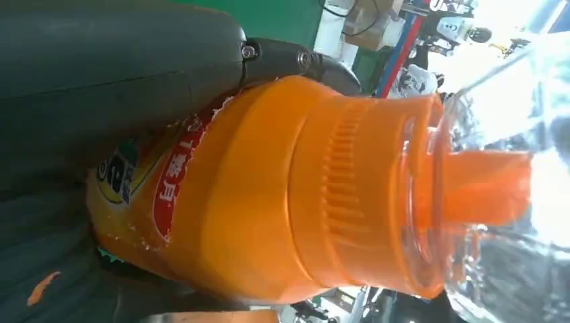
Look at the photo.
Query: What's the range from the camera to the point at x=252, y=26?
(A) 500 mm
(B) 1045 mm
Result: (A) 500 mm
